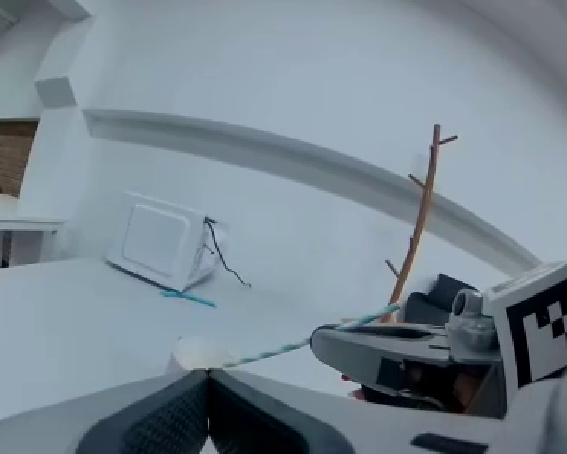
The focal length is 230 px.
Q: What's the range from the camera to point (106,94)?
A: 105.3 centimetres.
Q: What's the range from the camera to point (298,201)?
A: 121.9 centimetres.
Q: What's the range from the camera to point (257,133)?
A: 113.2 centimetres.
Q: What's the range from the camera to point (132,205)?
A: 58.1 centimetres.
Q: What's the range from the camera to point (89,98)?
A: 104.5 centimetres.
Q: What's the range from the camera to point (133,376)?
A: 22.8 centimetres.
